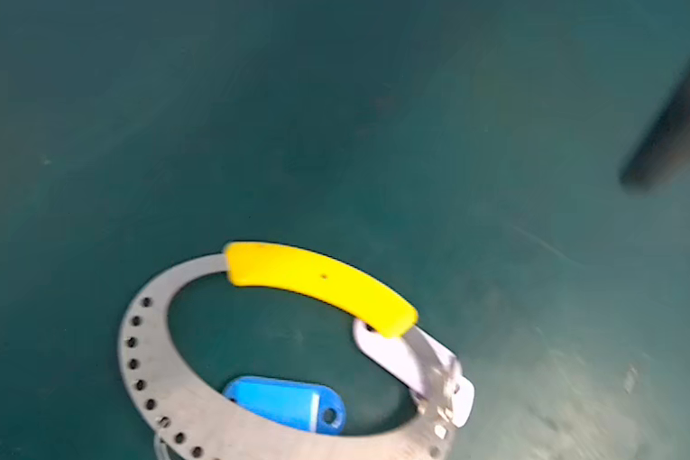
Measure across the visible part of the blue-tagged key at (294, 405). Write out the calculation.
Physical size ≈ 4.8 cm
Edge pixels: (222, 392), (345, 414)
Size in the image = √((345 − 222)² + (414 − 392)²) = 125 px
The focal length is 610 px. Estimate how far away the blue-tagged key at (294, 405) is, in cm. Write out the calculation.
Distance from the camera = focal length × physical size / size in the image = 610 × 4.8 / 125 = 23.4 cm
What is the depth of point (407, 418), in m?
0.244
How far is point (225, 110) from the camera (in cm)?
25.8
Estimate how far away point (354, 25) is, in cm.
27.8
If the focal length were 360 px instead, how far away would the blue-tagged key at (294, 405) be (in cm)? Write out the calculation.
Distance from the camera = focal length × physical size / size in the image = 360 × 4.8 / 125 = 13.8 cm
